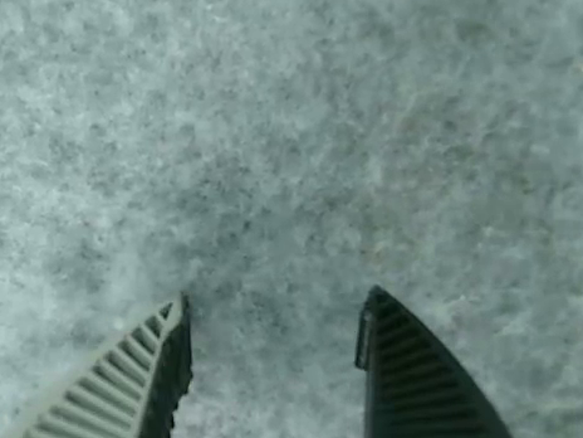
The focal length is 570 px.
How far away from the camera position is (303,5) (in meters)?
0.105

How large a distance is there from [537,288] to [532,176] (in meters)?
0.024

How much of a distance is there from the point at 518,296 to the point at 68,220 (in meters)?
0.093

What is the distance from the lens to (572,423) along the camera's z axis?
0.130 m

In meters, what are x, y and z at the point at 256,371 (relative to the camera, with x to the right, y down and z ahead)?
(-0.007, 0.033, 0.120)

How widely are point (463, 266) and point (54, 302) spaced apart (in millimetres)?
84

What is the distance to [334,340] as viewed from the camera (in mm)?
120

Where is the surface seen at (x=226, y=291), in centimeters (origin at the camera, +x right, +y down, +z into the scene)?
(-1.3, 1.5, 11.5)

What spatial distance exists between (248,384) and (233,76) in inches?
2.51

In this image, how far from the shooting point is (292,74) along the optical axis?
0.108 metres

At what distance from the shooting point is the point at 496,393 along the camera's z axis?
0.126 metres

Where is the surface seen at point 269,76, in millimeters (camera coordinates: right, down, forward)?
(-4, -27, 107)

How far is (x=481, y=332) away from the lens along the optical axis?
0.123 meters

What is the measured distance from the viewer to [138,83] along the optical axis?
0.105 metres

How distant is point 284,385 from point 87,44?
0.079 m

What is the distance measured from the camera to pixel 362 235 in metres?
0.116

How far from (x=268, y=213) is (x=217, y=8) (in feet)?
0.128

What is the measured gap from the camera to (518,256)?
120 millimetres
